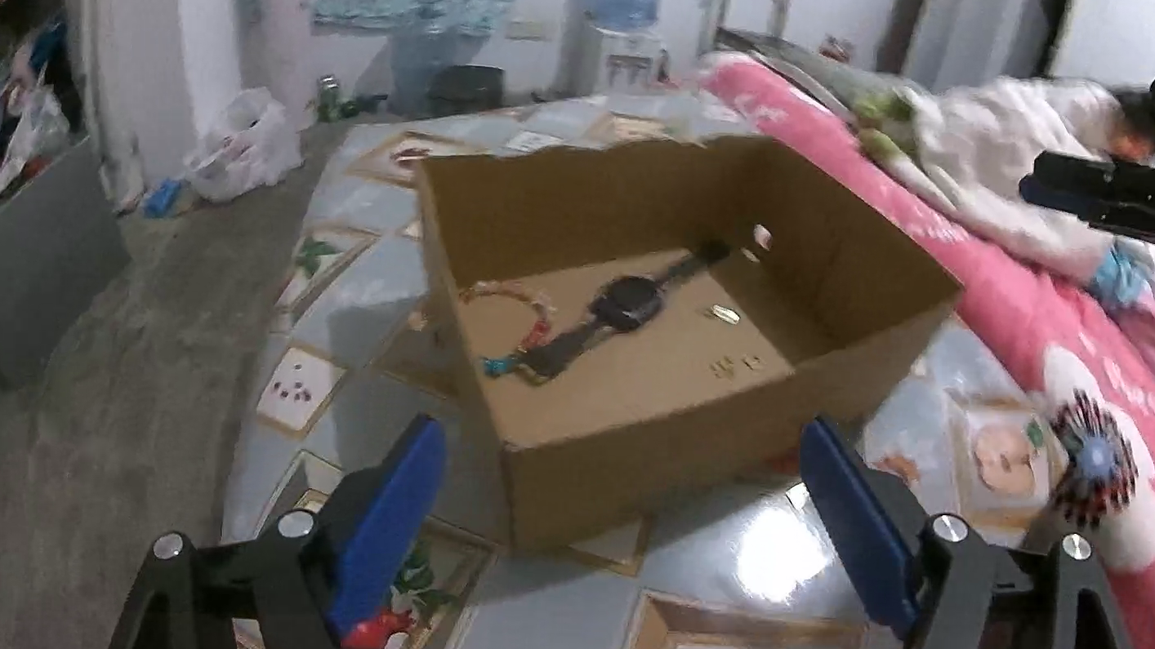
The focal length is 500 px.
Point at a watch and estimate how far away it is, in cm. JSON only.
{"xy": [626, 301], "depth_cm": 36.5}
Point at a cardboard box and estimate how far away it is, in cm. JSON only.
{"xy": [718, 408], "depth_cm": 18.8}
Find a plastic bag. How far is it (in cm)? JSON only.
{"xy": [250, 150], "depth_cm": 117.9}
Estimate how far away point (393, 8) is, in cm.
157.9
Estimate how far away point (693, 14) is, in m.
1.97
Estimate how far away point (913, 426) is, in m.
0.33
